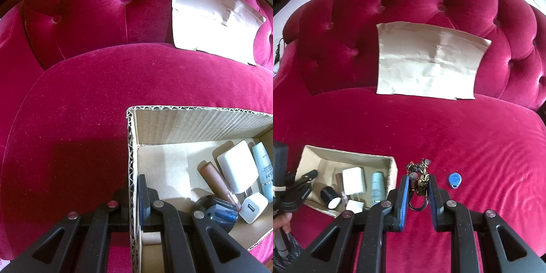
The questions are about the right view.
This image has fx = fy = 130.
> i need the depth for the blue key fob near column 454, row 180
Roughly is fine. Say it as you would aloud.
Twenty-four centimetres
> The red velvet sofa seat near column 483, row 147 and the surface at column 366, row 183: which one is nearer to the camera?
The surface at column 366, row 183
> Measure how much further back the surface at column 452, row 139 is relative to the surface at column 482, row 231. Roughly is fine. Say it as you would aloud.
Twenty-four centimetres
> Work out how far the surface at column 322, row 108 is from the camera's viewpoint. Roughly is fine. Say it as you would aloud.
Thirty-seven centimetres
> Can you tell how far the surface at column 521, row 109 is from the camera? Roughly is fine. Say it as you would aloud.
Thirty-five centimetres
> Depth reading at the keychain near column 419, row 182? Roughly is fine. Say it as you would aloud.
Eleven centimetres
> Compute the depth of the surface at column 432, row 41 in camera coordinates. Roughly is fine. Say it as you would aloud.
Twenty-seven centimetres
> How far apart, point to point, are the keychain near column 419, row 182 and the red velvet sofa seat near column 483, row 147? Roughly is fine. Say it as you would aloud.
Twenty-four centimetres
